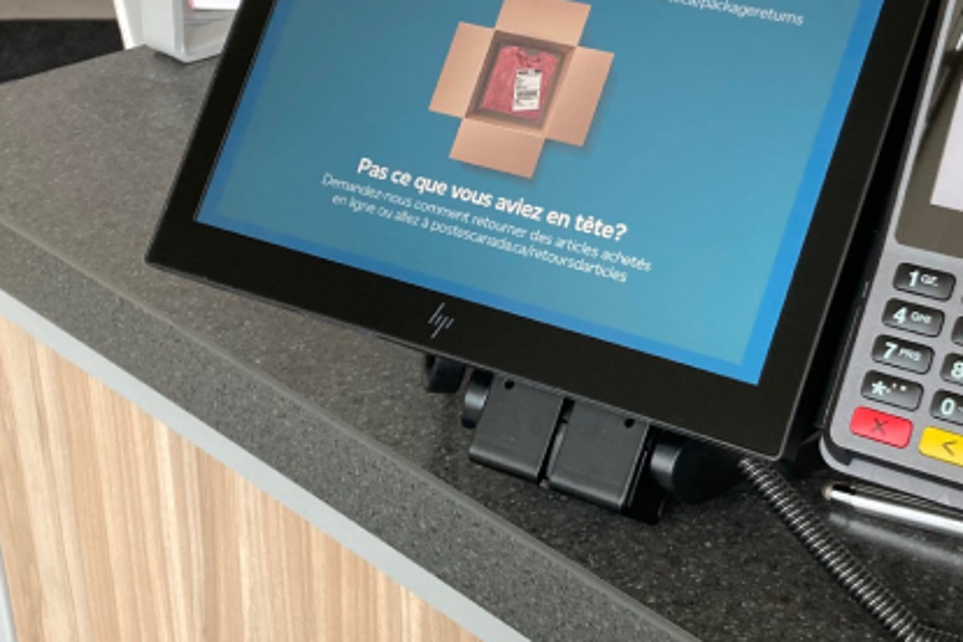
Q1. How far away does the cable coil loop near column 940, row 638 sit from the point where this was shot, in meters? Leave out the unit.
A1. 0.736

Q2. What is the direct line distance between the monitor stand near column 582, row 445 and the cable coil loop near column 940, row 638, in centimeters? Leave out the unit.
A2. 14.4

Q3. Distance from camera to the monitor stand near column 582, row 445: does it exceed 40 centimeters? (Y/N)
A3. Y.

